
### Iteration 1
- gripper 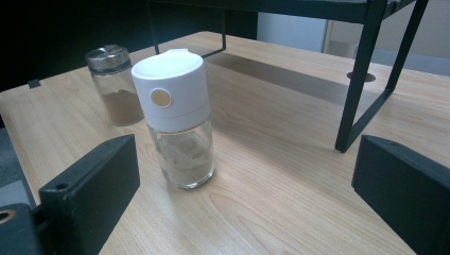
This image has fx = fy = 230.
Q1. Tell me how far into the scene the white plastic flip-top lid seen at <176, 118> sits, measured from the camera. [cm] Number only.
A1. 22.0


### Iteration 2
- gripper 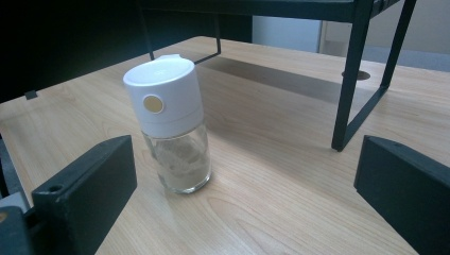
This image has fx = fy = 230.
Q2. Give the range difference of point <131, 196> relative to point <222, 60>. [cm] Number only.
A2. -38.7

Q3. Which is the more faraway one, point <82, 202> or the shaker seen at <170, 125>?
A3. shaker seen at <170, 125>


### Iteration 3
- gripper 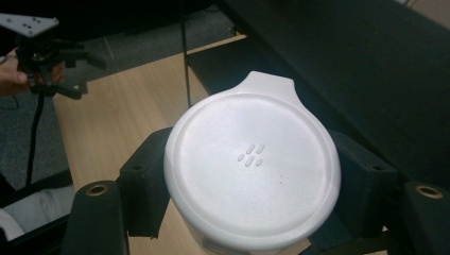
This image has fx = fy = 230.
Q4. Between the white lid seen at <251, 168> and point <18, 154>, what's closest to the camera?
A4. white lid seen at <251, 168>

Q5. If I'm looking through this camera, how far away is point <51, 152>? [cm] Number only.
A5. 126.0

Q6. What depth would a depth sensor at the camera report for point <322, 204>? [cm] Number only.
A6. 7.1


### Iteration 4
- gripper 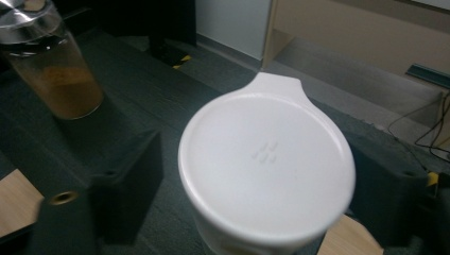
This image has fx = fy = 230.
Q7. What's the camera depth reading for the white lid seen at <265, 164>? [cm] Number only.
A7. 8.0

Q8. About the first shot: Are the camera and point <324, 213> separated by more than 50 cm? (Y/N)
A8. N

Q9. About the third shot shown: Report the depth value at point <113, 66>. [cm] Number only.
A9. 164.0

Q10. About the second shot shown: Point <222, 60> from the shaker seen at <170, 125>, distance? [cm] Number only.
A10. 49.6

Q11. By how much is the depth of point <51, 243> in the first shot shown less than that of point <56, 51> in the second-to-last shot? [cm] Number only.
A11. 41.3

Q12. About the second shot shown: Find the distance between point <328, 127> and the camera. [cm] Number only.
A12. 36.8

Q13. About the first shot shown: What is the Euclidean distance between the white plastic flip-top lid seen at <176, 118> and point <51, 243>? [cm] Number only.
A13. 16.0

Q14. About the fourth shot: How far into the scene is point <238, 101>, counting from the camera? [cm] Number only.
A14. 9.4

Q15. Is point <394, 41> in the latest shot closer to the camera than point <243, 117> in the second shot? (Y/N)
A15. N

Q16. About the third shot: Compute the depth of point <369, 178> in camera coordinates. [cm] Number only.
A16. 6.9

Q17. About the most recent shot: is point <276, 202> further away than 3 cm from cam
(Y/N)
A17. Y

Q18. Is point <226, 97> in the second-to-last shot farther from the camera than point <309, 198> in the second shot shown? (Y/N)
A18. N

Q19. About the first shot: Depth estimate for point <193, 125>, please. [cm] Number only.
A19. 23.1

